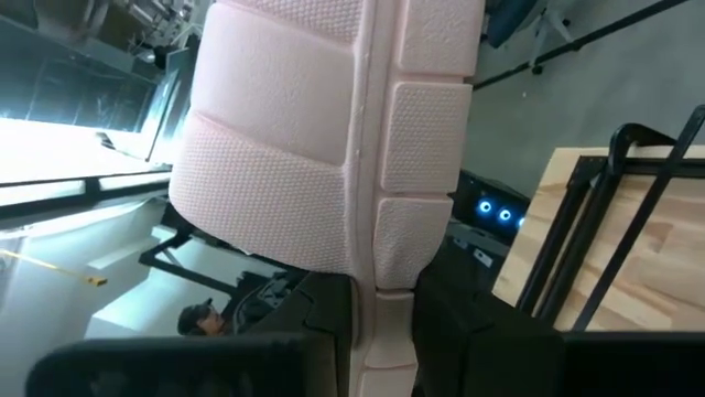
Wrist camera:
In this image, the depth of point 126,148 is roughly 3184mm.
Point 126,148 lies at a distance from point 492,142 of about 3189mm.
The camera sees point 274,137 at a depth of 77mm.
